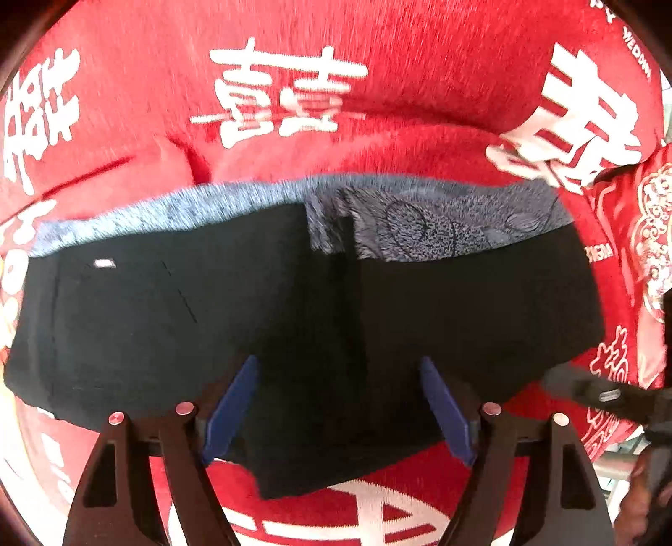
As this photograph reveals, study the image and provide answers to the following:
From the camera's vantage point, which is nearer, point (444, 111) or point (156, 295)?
point (156, 295)

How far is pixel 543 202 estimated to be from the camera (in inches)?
6.84

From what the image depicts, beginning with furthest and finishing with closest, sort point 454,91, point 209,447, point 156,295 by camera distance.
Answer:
1. point 454,91
2. point 156,295
3. point 209,447

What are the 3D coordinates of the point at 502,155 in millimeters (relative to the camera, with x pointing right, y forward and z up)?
(217, 262, 172)

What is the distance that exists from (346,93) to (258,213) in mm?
156

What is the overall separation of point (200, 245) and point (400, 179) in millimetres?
149

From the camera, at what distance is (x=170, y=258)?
0.509 ft

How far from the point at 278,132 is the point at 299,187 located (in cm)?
13.6

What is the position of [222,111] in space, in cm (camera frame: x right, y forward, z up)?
(-12.1, 20.5, 18.0)

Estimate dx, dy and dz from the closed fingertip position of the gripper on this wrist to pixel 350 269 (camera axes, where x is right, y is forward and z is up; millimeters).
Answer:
(7, 23, 44)

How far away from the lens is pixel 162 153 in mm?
199

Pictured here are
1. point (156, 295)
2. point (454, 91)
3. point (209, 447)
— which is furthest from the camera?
point (454, 91)

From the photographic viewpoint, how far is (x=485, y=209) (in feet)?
0.564

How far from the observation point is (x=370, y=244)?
0.519ft

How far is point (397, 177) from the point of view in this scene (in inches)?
6.86

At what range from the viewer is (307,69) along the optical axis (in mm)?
172

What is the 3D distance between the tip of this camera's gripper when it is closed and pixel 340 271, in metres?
0.049

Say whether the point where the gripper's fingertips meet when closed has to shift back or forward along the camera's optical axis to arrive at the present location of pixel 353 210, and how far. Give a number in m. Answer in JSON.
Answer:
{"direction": "forward", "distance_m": 0.032}

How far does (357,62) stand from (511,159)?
24.0 cm

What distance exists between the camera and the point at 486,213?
0.560 ft

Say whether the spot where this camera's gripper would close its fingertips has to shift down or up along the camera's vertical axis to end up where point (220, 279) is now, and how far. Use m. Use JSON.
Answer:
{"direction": "up", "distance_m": 0.038}

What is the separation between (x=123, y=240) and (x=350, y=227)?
17.9cm

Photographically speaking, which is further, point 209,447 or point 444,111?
point 444,111

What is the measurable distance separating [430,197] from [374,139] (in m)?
0.095

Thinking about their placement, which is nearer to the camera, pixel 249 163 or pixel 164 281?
pixel 164 281

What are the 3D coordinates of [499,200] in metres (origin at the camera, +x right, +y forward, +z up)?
(0.131, 0.176, 0.069)
